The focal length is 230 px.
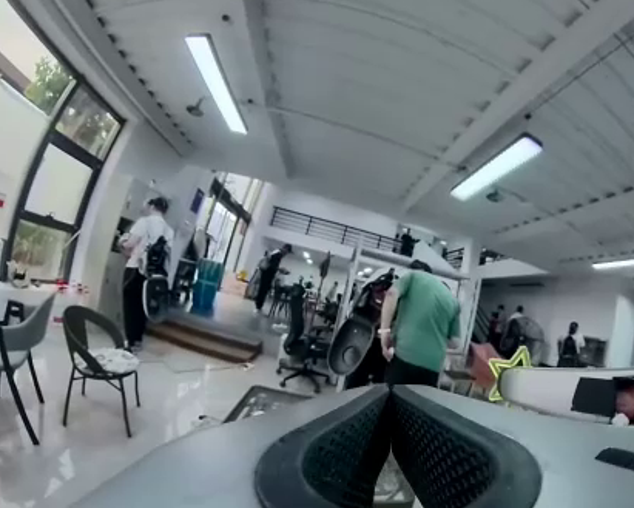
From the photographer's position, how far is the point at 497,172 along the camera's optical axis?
160.0 cm

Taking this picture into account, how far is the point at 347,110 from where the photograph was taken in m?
2.151

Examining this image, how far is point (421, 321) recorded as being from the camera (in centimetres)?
131.5

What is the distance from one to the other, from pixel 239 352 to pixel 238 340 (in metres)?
0.215

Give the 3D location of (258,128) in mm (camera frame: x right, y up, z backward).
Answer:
(-794, 1573, -2888)

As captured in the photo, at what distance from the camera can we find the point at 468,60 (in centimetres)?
114.3

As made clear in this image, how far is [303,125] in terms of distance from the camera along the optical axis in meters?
2.611

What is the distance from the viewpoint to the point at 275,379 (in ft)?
8.538

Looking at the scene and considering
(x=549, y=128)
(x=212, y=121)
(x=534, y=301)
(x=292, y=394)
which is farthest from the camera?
(x=534, y=301)

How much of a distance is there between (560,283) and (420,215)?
14.013 ft

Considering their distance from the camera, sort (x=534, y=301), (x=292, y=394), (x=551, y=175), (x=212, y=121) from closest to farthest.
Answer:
1. (x=292, y=394)
2. (x=551, y=175)
3. (x=212, y=121)
4. (x=534, y=301)

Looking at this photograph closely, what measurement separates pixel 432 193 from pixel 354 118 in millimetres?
1677

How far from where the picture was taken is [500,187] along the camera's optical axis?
2286mm

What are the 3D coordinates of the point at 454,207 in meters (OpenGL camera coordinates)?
(2.149, 0.790, -3.272)

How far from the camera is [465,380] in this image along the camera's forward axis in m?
2.361

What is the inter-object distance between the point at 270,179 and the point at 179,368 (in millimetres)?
2929

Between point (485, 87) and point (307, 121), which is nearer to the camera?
point (485, 87)

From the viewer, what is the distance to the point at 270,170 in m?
3.835

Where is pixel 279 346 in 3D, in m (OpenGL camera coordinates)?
(-0.605, -1.397, -3.493)

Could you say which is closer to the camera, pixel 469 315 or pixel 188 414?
pixel 188 414

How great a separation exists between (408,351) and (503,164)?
5.597ft

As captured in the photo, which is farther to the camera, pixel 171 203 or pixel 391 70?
pixel 171 203

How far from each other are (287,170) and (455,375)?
12.440ft
